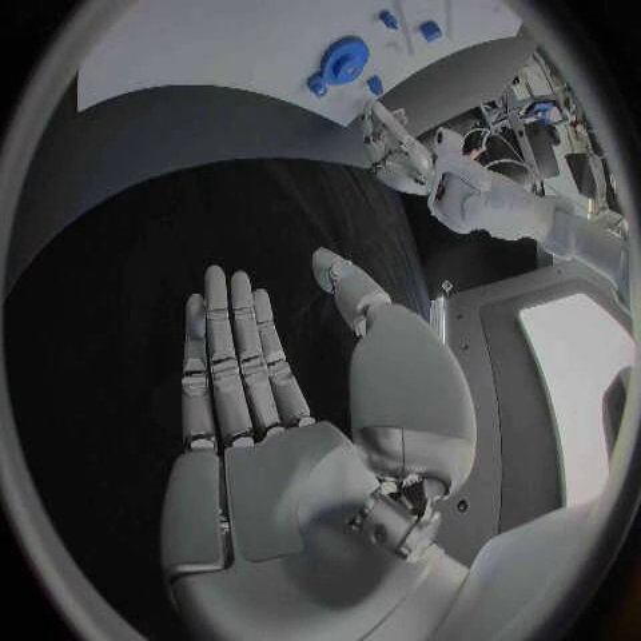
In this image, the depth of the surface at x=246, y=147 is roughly 204 millimeters.
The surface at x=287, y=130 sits 220 millimeters from the camera.
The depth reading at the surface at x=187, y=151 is 142 millimeters.
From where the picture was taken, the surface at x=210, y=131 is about 141 millimeters away.
